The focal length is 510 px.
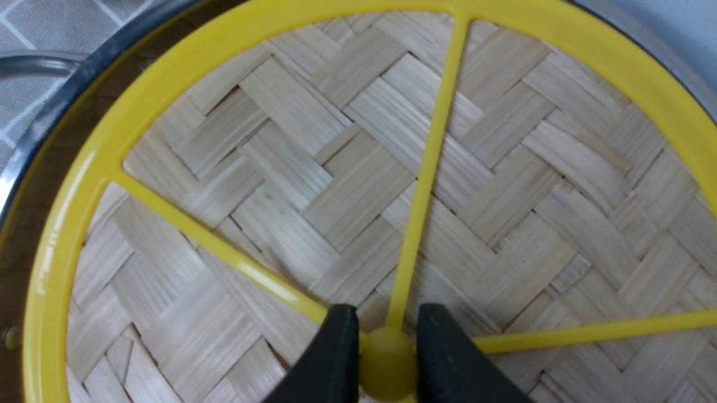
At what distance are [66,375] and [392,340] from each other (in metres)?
0.093

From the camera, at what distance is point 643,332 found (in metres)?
0.120

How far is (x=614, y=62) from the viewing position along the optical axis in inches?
5.25

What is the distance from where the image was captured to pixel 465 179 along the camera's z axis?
13.1cm

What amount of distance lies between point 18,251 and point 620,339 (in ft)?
0.579

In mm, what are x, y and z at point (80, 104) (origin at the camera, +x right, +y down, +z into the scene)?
(-93, -34, 165)

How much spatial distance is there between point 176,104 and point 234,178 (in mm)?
31

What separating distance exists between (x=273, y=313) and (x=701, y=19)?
15.7 cm

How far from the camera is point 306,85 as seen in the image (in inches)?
5.55

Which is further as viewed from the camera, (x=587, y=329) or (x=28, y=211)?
(x=28, y=211)

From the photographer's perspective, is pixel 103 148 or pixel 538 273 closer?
pixel 538 273

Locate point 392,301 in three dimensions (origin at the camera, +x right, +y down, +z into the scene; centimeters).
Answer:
(0.5, 2.1, 11.9)

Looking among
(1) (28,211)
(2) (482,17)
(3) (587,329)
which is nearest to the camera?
(3) (587,329)

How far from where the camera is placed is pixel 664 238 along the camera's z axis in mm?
125

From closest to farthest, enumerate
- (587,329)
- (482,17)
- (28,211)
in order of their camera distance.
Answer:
(587,329)
(482,17)
(28,211)

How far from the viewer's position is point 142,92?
0.494 feet

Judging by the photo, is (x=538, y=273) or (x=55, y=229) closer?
(x=538, y=273)

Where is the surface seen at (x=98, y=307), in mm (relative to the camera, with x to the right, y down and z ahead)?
(-74, 26, 139)

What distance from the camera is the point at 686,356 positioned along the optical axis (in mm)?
121

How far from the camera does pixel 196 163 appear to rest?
140 millimetres

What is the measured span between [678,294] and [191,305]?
12.1 centimetres

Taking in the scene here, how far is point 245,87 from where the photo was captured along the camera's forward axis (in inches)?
5.64

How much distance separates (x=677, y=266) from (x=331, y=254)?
84 mm
